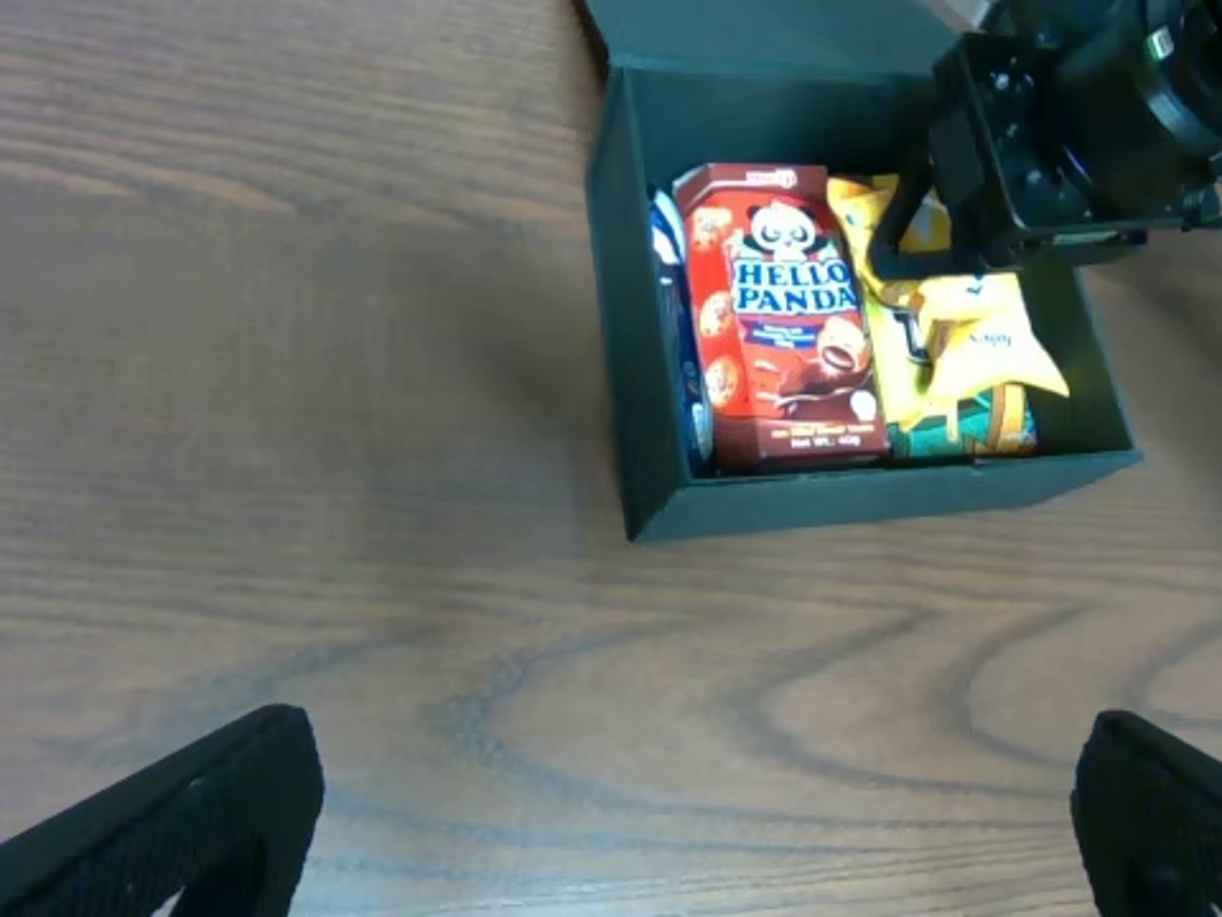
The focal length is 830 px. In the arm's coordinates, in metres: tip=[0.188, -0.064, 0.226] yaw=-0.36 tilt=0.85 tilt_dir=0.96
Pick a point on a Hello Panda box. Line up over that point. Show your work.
Hello Panda box: at (782, 347)
Spot straight below the gripper: (517, 763)
Error right in the image ≈ 0.093 m
Error up in the image ≈ 0.164 m
Image right, in the arm's axes = (cos(yaw), sin(yaw)) = (cos(-0.36), sin(-0.36)) = (0.936, -0.352)
Image up, in the arm's axes = (-sin(yaw), cos(yaw)) = (0.352, 0.936)
Move = error right × image right + error up × image up = 0.093 × (0.936, -0.352) + 0.164 × (0.352, 0.936) = (0.145, 0.121) m
Target = tip + move = (0.188, -0.064) + (0.145, 0.121) = (0.333, 0.057) m
Distance to move = √(0.145² + 0.121²) = 0.189 m
Lined up to begin with (within 0.02 m)? 0.189 ≥ 0.02, so no
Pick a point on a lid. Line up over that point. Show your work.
Lid: at (744, 36)
Spot straight below the gripper: (517, 763)
Error right in the image ≈ 0.070 m
Error up in the image ≈ 0.306 m
Image right, in the arm's axes = (cos(yaw), sin(yaw)) = (cos(-0.36), sin(-0.36)) = (0.936, -0.352)
Image up, in the arm's axes = (-sin(yaw), cos(yaw)) = (0.352, 0.936)
Move = error right × image right + error up × image up = 0.070 × (0.936, -0.352) + 0.306 × (0.352, 0.936) = (0.173, 0.262) m
Target = tip + move = (0.188, -0.064) + (0.173, 0.262) = (0.361, 0.198) m
Distance to move = √(0.173² + 0.262²) = 0.314 m
Lined up to begin with (within 0.02 m)? 0.314 ≥ 0.02, so no
